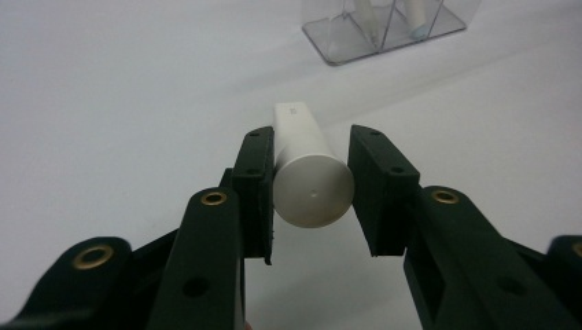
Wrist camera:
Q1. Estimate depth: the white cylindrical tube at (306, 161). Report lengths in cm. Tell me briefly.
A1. Approximately 9.3 cm.

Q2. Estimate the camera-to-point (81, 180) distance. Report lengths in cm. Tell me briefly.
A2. Around 17.6 cm.

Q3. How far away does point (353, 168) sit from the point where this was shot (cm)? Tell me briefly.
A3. 10.5 cm or so.

